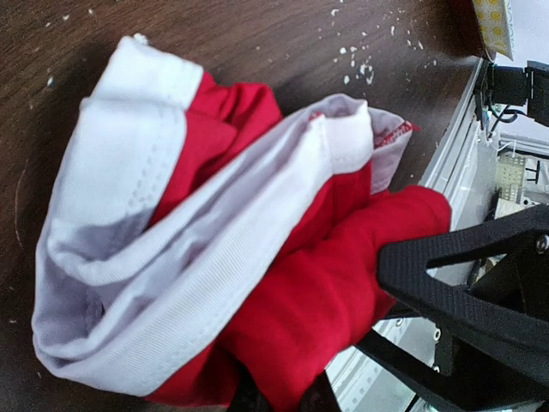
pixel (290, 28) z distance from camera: 90 mm.
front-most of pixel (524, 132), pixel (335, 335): Pixel (335, 335).
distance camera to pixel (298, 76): 97 mm.
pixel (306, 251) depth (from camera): 85 mm.
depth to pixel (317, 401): 62 mm.
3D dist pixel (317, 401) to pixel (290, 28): 118 mm.
